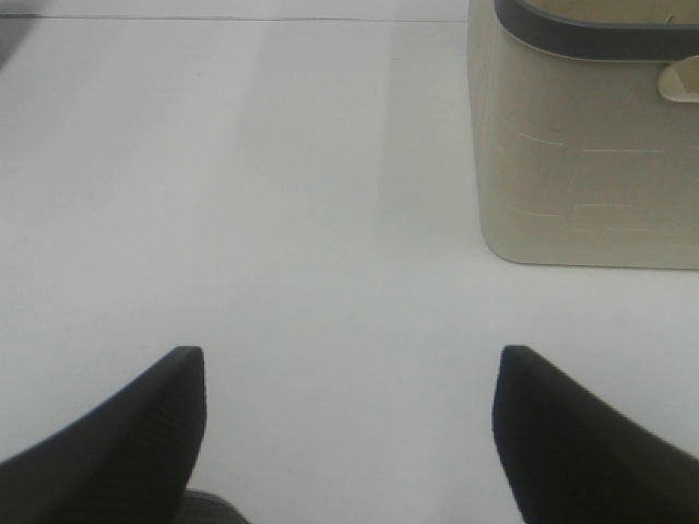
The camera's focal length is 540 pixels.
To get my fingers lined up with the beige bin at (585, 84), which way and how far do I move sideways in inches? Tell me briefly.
5.1 inches right, more or less.

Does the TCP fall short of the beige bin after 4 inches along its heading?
Yes

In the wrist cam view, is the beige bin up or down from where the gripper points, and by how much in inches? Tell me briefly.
A correction of 1.8 inches up.

